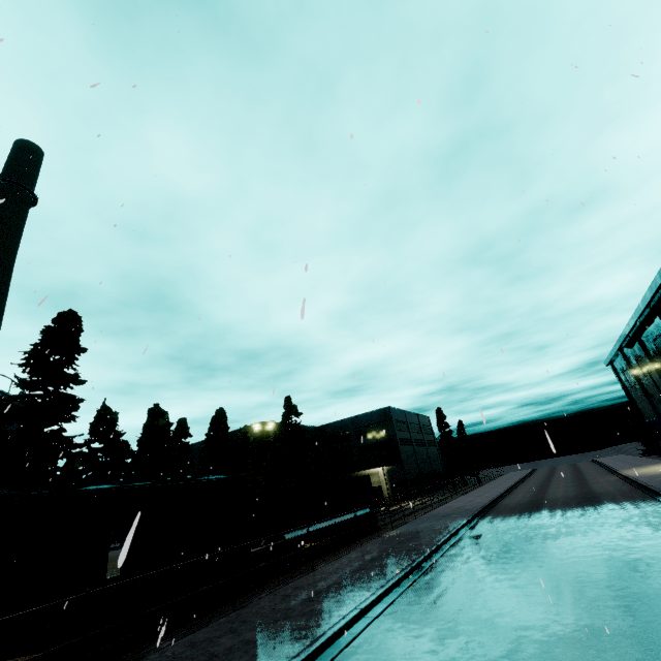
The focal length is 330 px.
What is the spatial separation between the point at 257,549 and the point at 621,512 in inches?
791

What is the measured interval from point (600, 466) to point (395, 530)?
156 feet

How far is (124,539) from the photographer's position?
1427 centimetres

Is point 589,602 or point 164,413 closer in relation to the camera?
point 589,602

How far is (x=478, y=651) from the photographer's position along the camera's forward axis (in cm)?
755

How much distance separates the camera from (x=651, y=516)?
16562mm

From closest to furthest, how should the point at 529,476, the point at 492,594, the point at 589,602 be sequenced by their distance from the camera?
1. the point at 589,602
2. the point at 492,594
3. the point at 529,476

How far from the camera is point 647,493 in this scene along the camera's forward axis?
891 inches

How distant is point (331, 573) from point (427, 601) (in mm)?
6168

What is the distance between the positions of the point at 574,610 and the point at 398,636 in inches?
183

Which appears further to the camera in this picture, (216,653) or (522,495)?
(522,495)

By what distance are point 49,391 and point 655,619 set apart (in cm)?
2903

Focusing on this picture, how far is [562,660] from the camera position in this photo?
21.9ft

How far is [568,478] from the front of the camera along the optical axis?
42.6 m

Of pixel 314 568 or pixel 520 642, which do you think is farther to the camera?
pixel 314 568

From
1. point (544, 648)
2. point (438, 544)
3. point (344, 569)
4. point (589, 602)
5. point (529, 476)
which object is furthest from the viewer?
point (529, 476)

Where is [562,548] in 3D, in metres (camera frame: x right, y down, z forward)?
(9.82, 9.25, 13.99)

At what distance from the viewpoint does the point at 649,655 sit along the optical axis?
6.37m

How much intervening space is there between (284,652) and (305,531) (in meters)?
11.6

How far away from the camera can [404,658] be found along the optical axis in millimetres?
7801

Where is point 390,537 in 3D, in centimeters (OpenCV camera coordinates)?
(406, 1391, 2220)

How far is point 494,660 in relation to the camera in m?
7.09

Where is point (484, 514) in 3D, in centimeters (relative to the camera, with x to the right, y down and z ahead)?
(1225, 1463, 2622)
